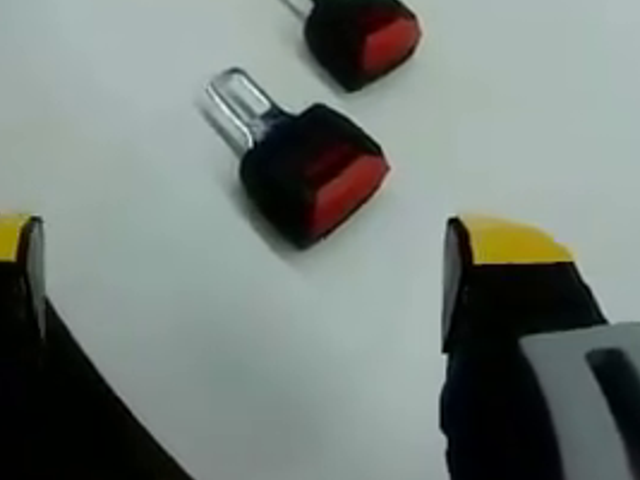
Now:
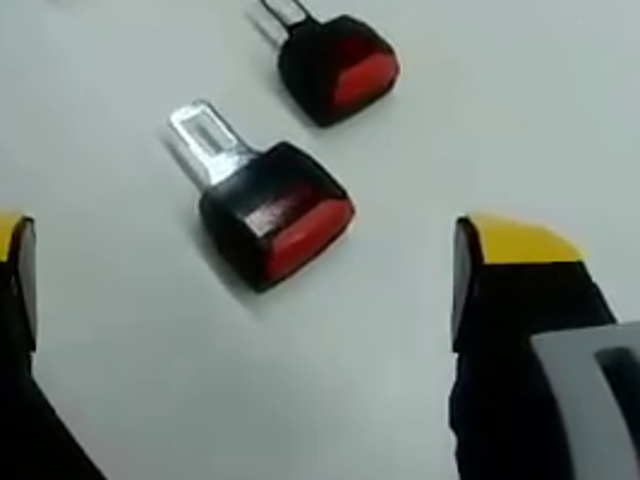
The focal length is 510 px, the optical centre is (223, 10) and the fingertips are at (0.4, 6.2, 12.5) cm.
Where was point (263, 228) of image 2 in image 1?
[303, 187]
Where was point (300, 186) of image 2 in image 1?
[337, 144]
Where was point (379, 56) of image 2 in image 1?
[402, 22]
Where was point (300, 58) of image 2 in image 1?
[326, 26]
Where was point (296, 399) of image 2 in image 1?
[341, 354]
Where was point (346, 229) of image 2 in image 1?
[382, 184]
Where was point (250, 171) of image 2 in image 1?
[286, 133]
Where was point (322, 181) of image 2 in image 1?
[357, 138]
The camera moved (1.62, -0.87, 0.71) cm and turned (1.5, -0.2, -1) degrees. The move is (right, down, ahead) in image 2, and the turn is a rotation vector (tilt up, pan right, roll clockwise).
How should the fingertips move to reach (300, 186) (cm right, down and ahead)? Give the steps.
Match in image 1: (337, 144)
Lens distortion: small
Without the rotation = (337, 144) rotated by (-1.5, 0.2, 1) degrees = (337, 160)
Disparity in x = 337 − 300 = 37 px
Pixels from centre = 337 − 223 = 114 px
Depth = (focal length × move right − pixels from centre × move ahead) / disparity = (510 × 1.62 − 114 × 0.71) / 37 = (826.2 − 80.94) / 37 = 745.26 / 37 = 20.1 cm
Right of the camera ≈ 3.2 cm
Down from the camera ≈ 7.3 cm
From the fingertips = (right, down, depth) − fingertips = (3.2, 7.3, 20.1) − (0.4, 6.2, 12.5) = (2.8, 1.1, 7.6) cm
Between the fingers? no
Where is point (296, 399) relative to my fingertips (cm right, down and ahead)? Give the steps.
Match in image 1: (341, 354)
Lens distortion: too large to triangulate
Depth by eye ≈ 15.1 cm
Right of the camera ≈ 2.8 cm
Down from the camera ≈ 14.8 cm
From the fingertips = (right, down, depth) − fingertips = (2.8, 14.8, 15.1) − (0.4, 6.2, 12.5) = (2.4, 8.6, 2.6) cm
Between the fingers? no
